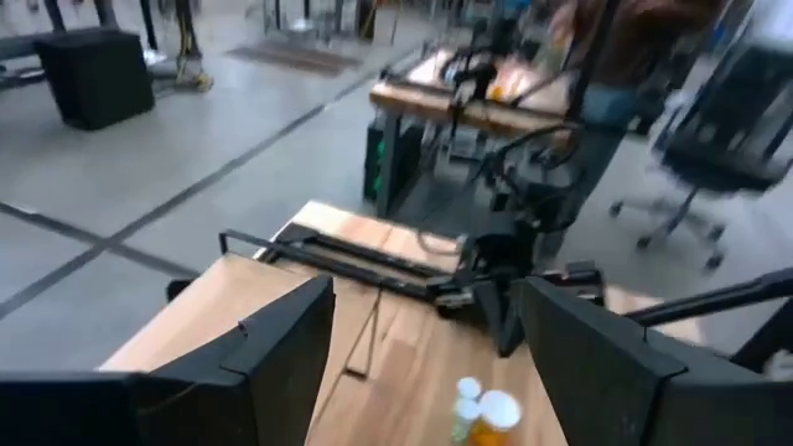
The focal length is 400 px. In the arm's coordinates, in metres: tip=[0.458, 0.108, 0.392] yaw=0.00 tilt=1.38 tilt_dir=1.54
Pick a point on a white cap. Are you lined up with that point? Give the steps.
White cap: at (499, 408)
Spot straight below the gripper: below the image
Offset right in the image: about 0.145 m
Offset up in the image: about 0.197 m
Image right, in the arm's axes = (cos(yaw), sin(yaw)) = (cos(0.00), sin(0.00)) = (1.000, 0.000)
Image up, in the arm's axes = (-sin(yaw), cos(yaw)) = (0.000, 1.000)
Move = offset right * image right + offset up * image up = 0.145 * (1.000, 0.000) + 0.197 * (0.000, 1.000) = (0.145, 0.197) m
Target = tip + move = (0.458, 0.108) + (0.145, 0.197) = (0.603, 0.305) m
Distance to move = sqrt(0.145^2 + 0.197^2) = 0.245 m
Lined up (within 0.02 m)? 0.245 >= 0.02, so no
